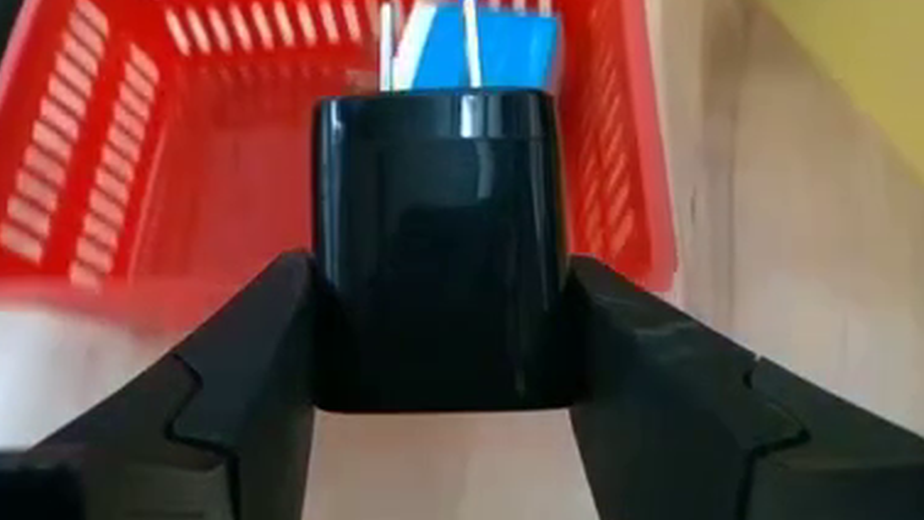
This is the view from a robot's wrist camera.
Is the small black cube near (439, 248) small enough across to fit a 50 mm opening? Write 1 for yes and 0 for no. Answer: 1
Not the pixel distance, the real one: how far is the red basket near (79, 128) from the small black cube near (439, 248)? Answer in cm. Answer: 15.9 cm
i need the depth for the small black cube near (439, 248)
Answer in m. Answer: 0.090 m
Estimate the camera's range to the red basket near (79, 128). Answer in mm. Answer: 221 mm
